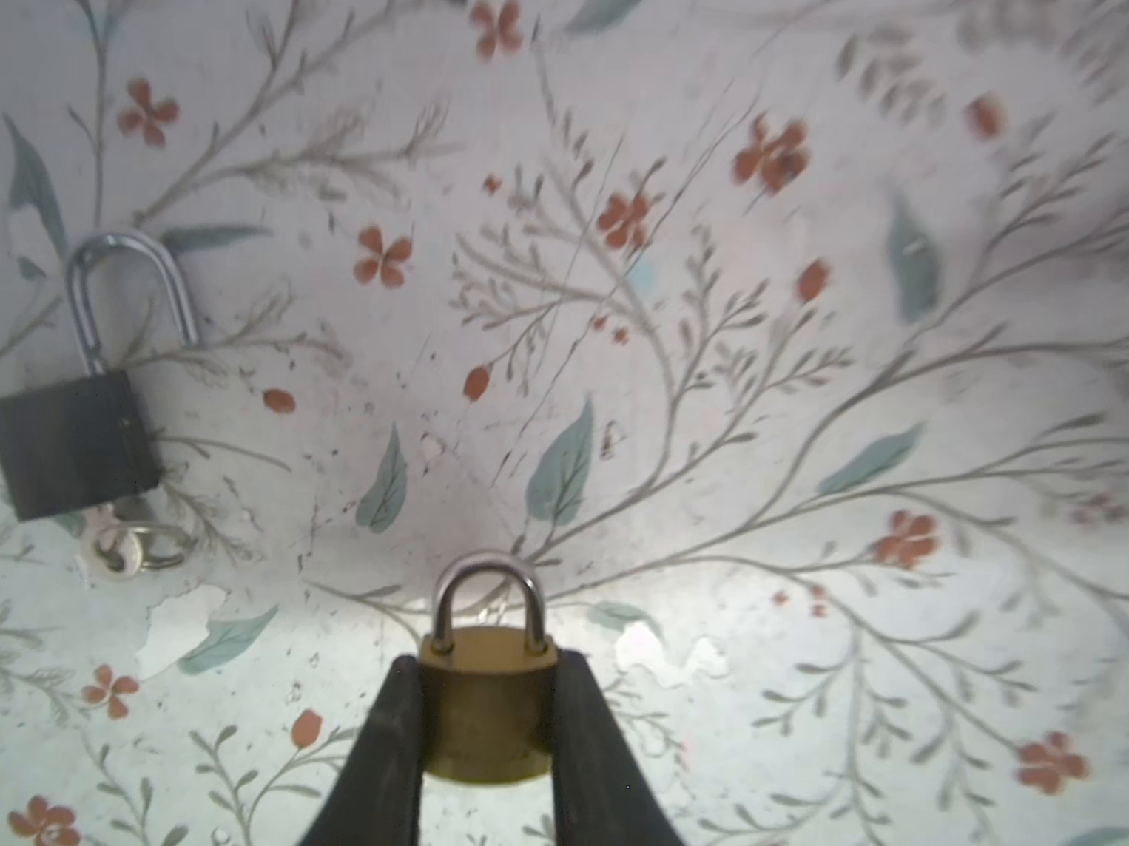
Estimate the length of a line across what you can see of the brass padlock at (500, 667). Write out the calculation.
True span ~ 2.3 cm
Opposite edges: (420, 667), (555, 667)
Span in pixels = 555 - 420 = 135 px
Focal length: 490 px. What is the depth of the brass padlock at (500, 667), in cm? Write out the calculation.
Distance = focal length * true span / span in pixels = 490 * 2.3 / 135 = 8.3 cm
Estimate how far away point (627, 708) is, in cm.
13.3
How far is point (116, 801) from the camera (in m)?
0.140
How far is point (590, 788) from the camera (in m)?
0.061
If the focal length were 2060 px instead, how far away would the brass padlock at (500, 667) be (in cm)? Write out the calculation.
Distance = focal length * true span / span in pixels = 2060 * 2.3 / 135 = 35.1 cm
